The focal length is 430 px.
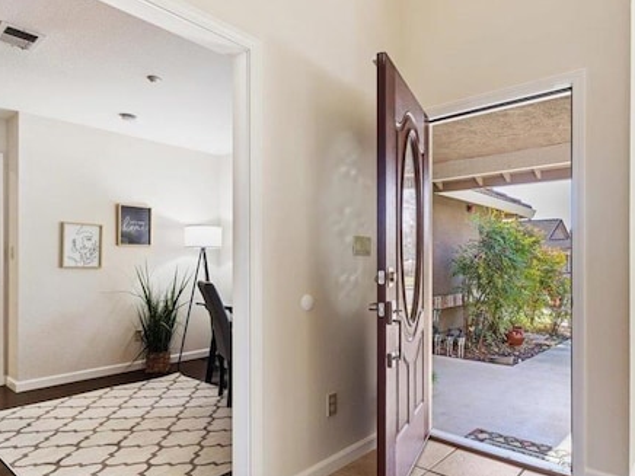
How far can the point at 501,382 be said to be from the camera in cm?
440

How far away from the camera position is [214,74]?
3.49 meters

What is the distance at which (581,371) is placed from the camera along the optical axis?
2.09 meters

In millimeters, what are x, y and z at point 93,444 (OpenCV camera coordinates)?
(-1416, 1338, 2938)

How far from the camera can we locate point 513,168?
5184mm

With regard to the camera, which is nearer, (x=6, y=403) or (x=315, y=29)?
(x=315, y=29)

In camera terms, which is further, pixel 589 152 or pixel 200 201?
pixel 200 201

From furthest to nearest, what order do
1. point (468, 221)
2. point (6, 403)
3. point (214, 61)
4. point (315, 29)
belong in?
point (468, 221) → point (6, 403) → point (214, 61) → point (315, 29)

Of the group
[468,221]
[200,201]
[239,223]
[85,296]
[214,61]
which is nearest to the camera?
[239,223]

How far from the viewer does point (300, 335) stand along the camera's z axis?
2234mm

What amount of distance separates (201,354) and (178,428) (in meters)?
2.47

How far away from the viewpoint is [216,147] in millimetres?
5572

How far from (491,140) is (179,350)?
4.42 meters

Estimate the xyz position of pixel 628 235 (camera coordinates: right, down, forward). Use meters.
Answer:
(1.56, -0.02, 1.98)

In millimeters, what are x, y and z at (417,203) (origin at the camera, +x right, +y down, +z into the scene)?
(629, -215, 2646)

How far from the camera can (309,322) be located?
2290mm

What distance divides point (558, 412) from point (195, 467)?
283 centimetres

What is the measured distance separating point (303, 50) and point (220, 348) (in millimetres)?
2437

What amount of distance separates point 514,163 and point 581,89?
3.23 meters

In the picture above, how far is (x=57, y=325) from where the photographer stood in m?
4.50

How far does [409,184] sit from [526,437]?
202 centimetres

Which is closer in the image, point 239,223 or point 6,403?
point 239,223

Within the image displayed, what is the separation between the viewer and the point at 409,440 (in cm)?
232
